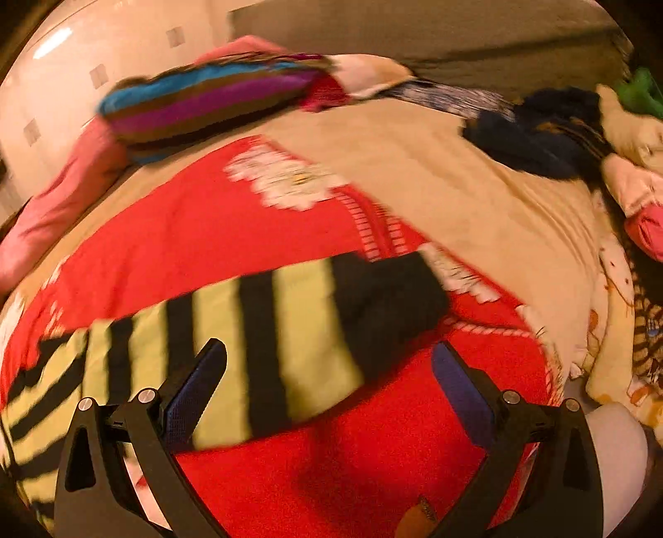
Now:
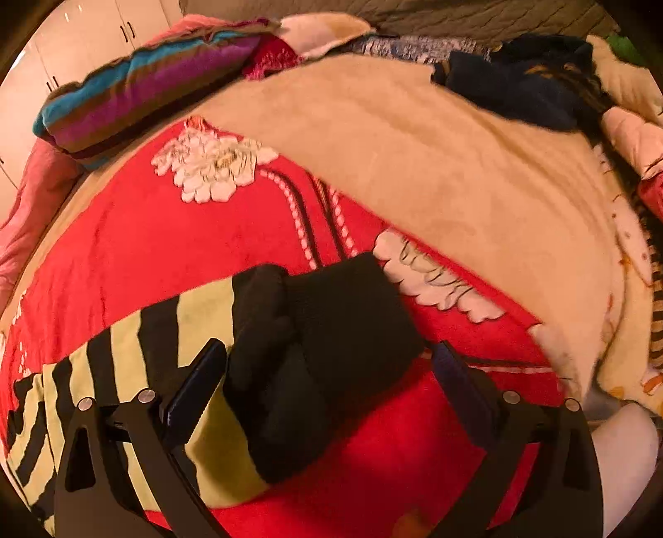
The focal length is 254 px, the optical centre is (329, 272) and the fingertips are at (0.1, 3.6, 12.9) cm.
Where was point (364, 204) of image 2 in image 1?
[410, 224]
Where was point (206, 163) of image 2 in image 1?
[282, 179]
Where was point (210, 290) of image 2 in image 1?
[304, 268]
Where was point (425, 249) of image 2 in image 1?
[449, 256]
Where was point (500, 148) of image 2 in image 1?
[507, 194]
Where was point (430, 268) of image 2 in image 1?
[452, 267]
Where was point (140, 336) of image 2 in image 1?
[238, 297]
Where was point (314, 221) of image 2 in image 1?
[376, 234]
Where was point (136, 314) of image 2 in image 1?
[228, 281]
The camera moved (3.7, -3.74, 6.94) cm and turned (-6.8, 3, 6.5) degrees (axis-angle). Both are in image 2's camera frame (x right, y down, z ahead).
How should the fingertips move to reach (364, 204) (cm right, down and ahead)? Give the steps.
Match in image 1: (410, 224)
Lens distortion: too large to triangulate
Depth ≈ 17.6 cm
Right of the camera = (x - centre x) * depth / focal length = (364 - 329) * 17.6 / 254 = 2.4 cm
Down from the camera = (y - centre y) * depth / focal length = (204 - 272) * 17.6 / 254 = -4.7 cm
From the fingertips = (right, down, depth) - fingertips = (2.4, -4.7, 17.6) - (0.1, 3.6, 12.9) = (2.3, -8.3, 4.7) cm
Between the fingers? no
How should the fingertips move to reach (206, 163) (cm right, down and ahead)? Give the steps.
Match in image 1: (282, 179)
Lens distortion: too large to triangulate
Depth ≈ 23.7 cm
Right of the camera ≈ -13.5 cm
Down from the camera ≈ -11.9 cm
From the fingertips = (right, down, depth) - fingertips = (-13.5, -11.9, 23.7) - (0.1, 3.6, 12.9) = (-13.6, -15.5, 10.8) cm
Between the fingers? no
